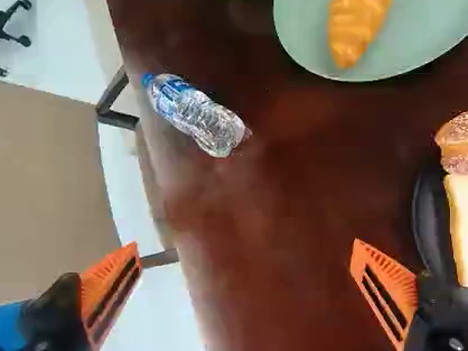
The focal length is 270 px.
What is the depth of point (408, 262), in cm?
28.6
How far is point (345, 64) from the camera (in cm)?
32.0
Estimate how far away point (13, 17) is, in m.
2.262
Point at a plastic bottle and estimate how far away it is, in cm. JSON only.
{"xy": [215, 127], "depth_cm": 34.6}
